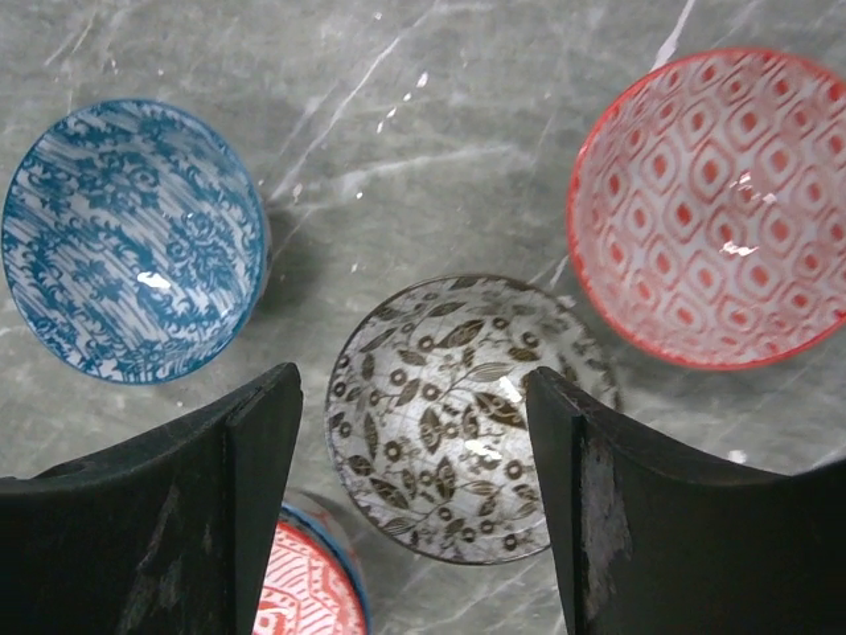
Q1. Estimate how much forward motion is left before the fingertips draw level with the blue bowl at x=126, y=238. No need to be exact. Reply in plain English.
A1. I'd say 4 inches.

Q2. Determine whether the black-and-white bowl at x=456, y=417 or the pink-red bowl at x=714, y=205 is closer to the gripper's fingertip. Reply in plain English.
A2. That would be the black-and-white bowl.

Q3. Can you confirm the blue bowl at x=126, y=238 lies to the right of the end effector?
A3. No.

